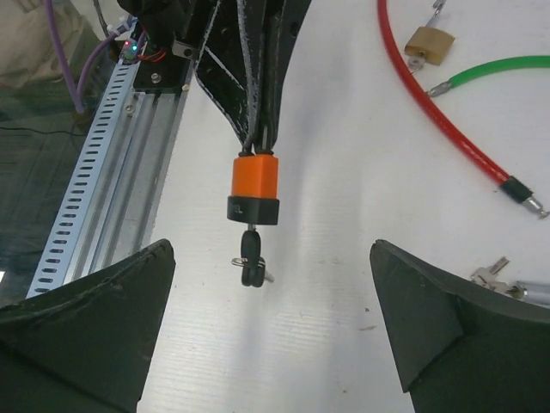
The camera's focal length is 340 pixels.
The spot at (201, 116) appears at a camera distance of 426 millimeters.
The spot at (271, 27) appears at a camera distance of 211 millimeters.
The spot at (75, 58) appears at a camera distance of 765 millimeters.
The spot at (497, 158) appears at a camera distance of 354 millimeters.
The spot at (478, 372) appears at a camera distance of 72 millimeters.
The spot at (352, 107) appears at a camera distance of 404 millimeters.
